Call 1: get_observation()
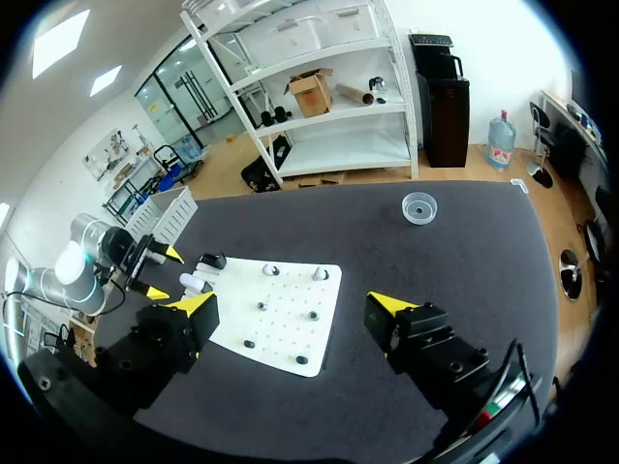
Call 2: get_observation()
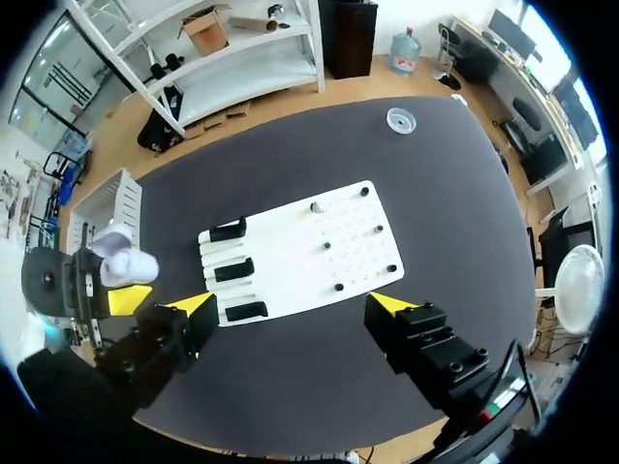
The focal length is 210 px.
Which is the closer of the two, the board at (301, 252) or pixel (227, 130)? The board at (301, 252)
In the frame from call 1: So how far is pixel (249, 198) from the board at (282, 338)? 35.7 cm
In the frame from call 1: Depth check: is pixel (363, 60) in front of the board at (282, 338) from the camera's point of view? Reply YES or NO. NO
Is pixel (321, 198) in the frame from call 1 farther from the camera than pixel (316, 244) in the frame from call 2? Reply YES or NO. YES
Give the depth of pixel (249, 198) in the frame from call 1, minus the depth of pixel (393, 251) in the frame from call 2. 20.9 cm
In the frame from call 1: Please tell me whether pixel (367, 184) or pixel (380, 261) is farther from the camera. Pixel (367, 184)
